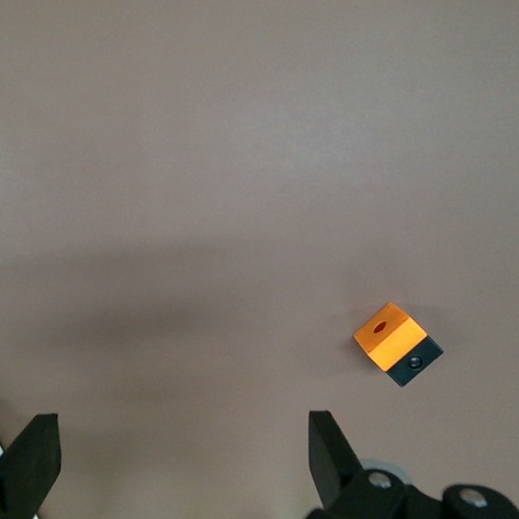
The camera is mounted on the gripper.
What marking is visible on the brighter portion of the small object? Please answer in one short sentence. It bears a small, dark reddish oval spot.
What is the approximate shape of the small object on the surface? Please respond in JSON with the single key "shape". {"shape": "rectangular block"}
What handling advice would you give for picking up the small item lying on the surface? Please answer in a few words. Grip it gently by opposite sides.
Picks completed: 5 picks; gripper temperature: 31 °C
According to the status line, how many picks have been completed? 5 picks
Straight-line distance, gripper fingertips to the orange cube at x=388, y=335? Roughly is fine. 437mm.
